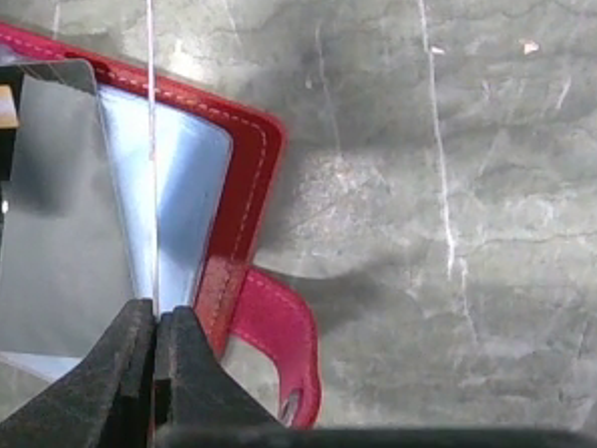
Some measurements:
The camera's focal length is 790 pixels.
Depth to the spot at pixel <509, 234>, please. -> 183 millimeters
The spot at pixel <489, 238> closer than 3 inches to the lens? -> no
